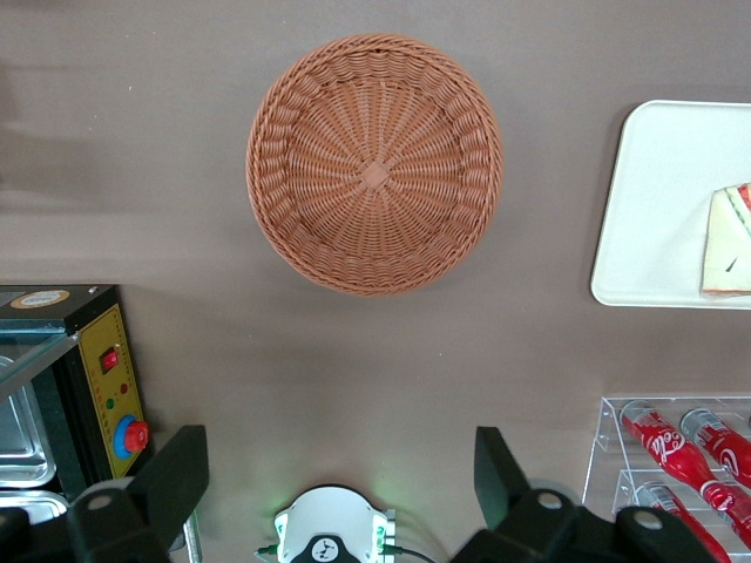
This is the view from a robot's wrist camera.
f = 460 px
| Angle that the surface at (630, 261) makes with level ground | 1 degree |
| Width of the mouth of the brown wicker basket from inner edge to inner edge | 27.6 centimeters |
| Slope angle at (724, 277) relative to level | 17 degrees |
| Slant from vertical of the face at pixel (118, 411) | 1 degree |
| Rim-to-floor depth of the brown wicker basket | 4.3 centimeters |
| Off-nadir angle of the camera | 19 degrees |
